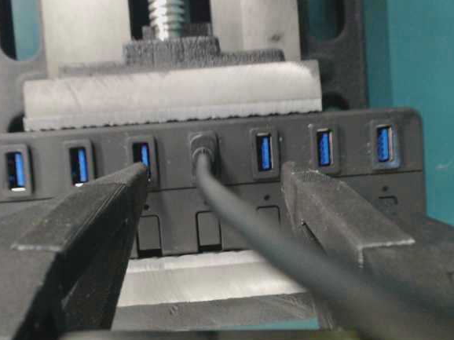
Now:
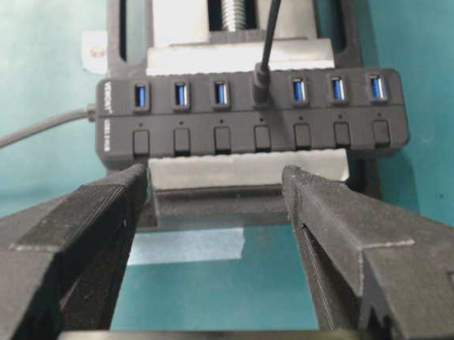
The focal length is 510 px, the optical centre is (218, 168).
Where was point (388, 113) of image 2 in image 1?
[398, 185]
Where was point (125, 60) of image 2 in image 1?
[12, 53]
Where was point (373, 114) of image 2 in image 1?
[376, 188]
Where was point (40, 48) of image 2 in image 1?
out of view
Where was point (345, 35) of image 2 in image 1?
[342, 9]
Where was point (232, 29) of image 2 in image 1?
[164, 33]
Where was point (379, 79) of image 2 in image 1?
[390, 130]
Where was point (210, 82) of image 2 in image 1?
[125, 143]
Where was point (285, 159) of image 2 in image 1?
[242, 263]
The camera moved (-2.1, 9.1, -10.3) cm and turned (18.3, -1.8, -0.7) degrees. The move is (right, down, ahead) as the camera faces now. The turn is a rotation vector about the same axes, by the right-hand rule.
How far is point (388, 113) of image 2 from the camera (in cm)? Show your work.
Match in image 1: (398, 185)
Lens distortion: small
With the camera's turn undone = (398, 185) rotated by (-18.3, 1.8, 0.7) degrees = (428, 360)
Shift in y = 360 - 113 = 247 px
Pixels from centre = 360 - 168 = 192 px
Depth = (focal length * move down - pixels from centre * move ahead) / shift = (510 * 9.1 - 192 * (-10.3)) / 247 = (4641 - (-1977.6)) / 247 = 6618.6 / 247 = 26.8 cm
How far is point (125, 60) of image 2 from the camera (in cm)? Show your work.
Match in image 1: (12, 53)
Lens distortion: small
With the camera's turn undone = (12, 53) rotated by (-18.3, 1.8, 0.7) degrees = (35, 216)
Shift in y = 216 - 60 = 156 px
Pixels from centre = 216 - 168 = 48 px
Depth = (focal length * move down - pixels from centre * move ahead) / shift = (510 * 9.1 - 48 * (-10.3)) / 156 = (4641 - (-494.4)) / 156 = 5135.4 / 156 = 32.9 cm
